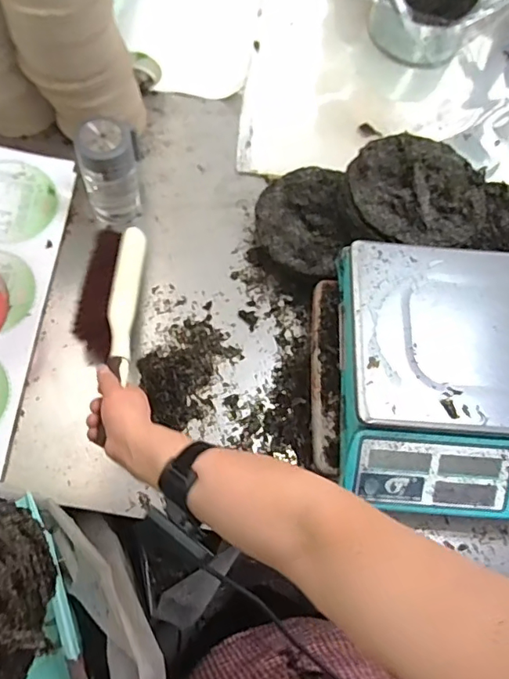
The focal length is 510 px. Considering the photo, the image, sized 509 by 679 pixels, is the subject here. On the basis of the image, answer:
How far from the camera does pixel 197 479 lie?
451 mm

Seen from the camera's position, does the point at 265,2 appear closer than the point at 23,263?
No

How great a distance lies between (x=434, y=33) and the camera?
0.912 metres

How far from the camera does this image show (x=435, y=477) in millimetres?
594

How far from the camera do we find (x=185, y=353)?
0.738m

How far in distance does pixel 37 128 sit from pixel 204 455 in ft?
2.182

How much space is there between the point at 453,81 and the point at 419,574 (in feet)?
4.136

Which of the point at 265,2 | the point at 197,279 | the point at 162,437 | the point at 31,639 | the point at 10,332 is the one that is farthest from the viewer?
the point at 265,2

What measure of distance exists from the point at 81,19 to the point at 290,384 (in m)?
0.551

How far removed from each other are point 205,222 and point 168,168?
122 millimetres

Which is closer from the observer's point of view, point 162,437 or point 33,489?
point 162,437

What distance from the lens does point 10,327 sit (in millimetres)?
713

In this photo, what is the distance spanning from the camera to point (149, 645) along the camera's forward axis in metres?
0.537

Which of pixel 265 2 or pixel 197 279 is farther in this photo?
pixel 265 2

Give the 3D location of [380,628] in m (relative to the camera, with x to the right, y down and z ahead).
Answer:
(0.071, 0.164, 0.300)

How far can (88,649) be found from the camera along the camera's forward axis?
23.17 inches

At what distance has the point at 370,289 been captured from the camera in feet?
2.051

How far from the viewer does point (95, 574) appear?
0.594 meters

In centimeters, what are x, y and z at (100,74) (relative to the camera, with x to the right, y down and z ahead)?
(-22.5, -38.5, 72.9)

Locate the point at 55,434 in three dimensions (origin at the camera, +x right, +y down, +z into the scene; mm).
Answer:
(-267, 126, 677)

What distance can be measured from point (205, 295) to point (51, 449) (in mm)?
306

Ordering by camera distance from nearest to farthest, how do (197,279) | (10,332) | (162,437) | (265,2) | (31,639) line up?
1. (31,639)
2. (162,437)
3. (10,332)
4. (197,279)
5. (265,2)

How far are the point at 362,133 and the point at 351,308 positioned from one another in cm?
44.5
